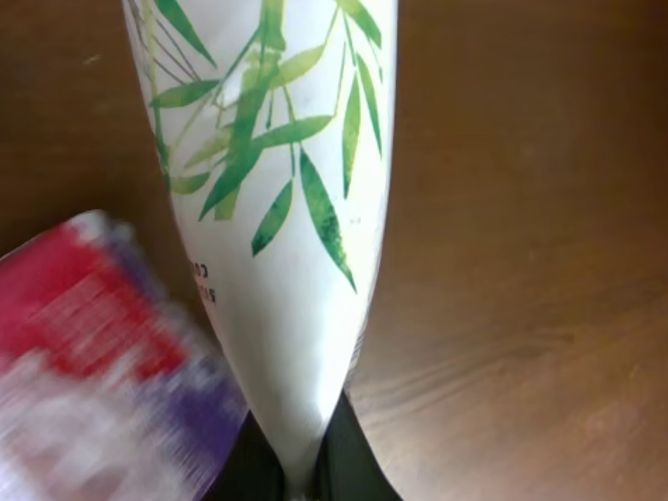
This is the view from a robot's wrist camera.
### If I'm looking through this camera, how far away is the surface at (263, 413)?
I'd say 6.9 centimetres.

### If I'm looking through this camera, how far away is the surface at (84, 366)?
I'd say 14.0 centimetres.

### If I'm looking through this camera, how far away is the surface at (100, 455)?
I'd say 14.1 centimetres.

